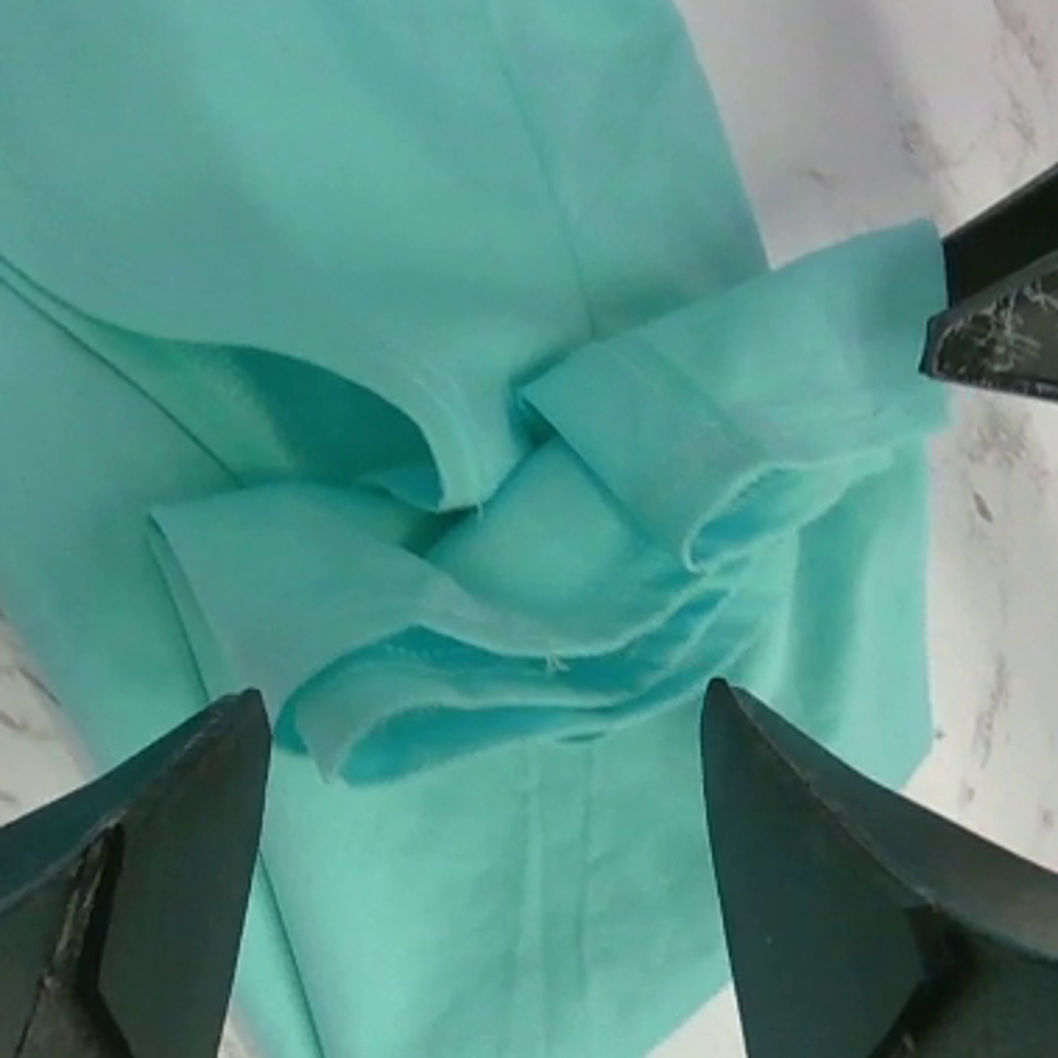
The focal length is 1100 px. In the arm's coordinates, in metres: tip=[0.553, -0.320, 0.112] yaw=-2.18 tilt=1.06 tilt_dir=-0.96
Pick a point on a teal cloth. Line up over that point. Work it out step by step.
Teal cloth: pixel (316, 314)
Spot straight below the gripper: (382, 712)
Gap right in the picture ≈ 0.005 m (measured in the arm's xy plane; from this camera angle, the point appears left of the landing spot)
Gap up in the picture ≈ 0.078 m
Picture right, in the arm's axes = (cos(yaw), sin(yaw)) = (cos(-2.18), sin(-2.18)) = (-0.572, -0.820)
Picture up, in the arm's axes = (-sin(yaw), cos(yaw)) = (0.820, -0.572)
Move = gap right × picture right + gap up × picture up = 0.005 × (-0.572, -0.820) + 0.078 × (0.820, -0.572) = (0.061, -0.049) m
Goal = tip + move = (0.553, -0.320) + (0.061, -0.049) = (0.614, -0.369) m
Distance to move = √(0.061² + (-0.049)²) = 0.078 m
Lined up before moving (within 0.02 m)? 0.078 ≥ 0.02, so no
